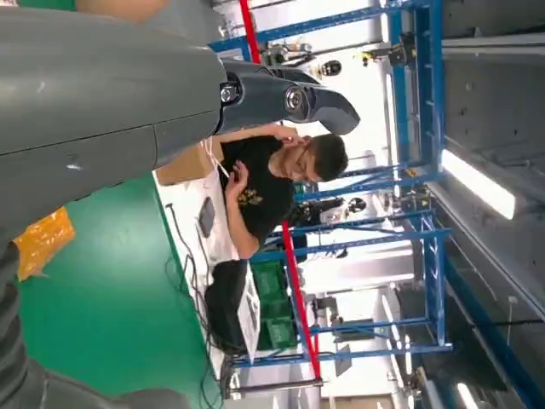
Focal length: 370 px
Where along the depth axis is the spot at (240, 219), counting from the camera? About 1312 millimetres.
Where along the depth axis is the spot at (186, 171), counting from the camera? About 819 millimetres.
Where along the depth axis is the spot at (221, 331), counting from the camera? About 980 millimetres.
